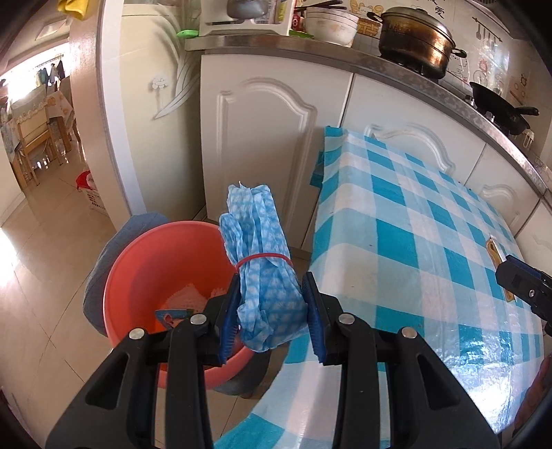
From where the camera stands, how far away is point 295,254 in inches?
33.73

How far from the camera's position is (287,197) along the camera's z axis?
664 mm

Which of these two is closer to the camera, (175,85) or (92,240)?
(175,85)

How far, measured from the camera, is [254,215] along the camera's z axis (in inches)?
4.41

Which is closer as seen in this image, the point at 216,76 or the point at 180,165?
the point at 216,76

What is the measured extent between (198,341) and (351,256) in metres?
0.153

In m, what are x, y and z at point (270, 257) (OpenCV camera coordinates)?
(-0.001, 0.016, 0.104)

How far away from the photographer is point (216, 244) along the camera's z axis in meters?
0.304

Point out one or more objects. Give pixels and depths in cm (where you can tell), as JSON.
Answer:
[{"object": "orange basin", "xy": [145, 273], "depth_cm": 28.5}, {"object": "red rubber band", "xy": [264, 255]}]

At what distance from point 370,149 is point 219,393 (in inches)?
30.84

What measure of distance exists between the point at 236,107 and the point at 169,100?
0.220 meters

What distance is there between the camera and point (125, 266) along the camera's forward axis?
23.8cm

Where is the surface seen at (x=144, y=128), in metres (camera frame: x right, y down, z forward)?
(-0.356, -0.268, 0.464)

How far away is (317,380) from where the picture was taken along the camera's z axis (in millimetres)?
108

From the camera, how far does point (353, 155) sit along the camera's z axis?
1.127 feet

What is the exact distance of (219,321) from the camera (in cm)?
7.7

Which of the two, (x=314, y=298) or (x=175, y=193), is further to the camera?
(x=175, y=193)

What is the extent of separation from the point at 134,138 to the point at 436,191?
28.61 inches
